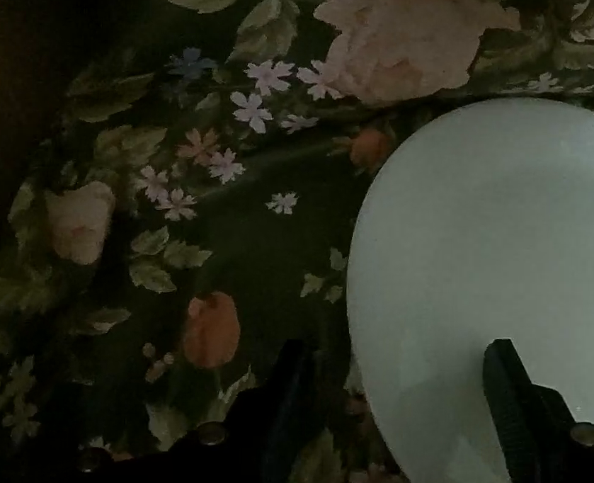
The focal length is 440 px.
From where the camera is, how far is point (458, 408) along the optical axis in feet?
0.34

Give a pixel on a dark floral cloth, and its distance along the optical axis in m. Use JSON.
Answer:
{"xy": [202, 181], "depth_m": 0.156}

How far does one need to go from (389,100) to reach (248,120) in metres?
0.05

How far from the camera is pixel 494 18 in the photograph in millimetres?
109

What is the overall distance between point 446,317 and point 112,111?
0.13 m

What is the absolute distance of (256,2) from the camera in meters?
0.11

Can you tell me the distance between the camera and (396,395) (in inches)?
4.00

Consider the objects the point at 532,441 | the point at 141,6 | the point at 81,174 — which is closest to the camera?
the point at 532,441

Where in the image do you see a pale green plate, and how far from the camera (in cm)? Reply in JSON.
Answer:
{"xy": [549, 280], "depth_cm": 12.8}

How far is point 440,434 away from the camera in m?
0.10

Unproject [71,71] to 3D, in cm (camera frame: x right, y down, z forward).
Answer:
(-8.2, -5.7, 12.9)

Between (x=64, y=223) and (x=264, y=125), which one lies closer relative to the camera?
(x=64, y=223)

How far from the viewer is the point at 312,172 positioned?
15.5 cm

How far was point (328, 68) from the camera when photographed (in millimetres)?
126

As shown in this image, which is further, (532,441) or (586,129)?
(586,129)

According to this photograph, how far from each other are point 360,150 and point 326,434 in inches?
3.92

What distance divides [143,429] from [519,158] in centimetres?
15.8

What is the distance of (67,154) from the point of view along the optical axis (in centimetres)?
13.2

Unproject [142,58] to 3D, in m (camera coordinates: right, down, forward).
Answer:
(-0.051, -0.055, 0.122)
